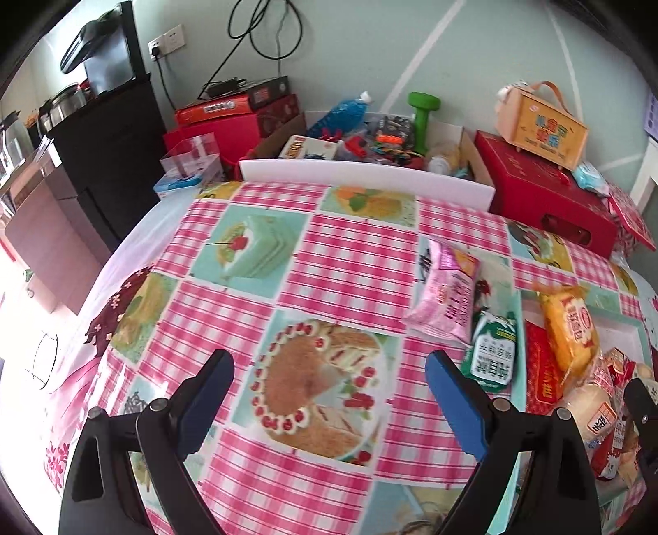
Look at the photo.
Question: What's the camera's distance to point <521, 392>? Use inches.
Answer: It's about 5.7 inches away.

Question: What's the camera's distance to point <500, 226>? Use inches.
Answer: It's about 10.7 inches away.

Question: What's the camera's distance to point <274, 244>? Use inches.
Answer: It's about 10.9 inches away.

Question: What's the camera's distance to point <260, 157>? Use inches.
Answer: It's about 16.4 inches away.

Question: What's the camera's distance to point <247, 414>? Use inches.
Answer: It's about 7.0 inches away.

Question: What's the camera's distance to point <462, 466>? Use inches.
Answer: It's about 5.5 inches away.

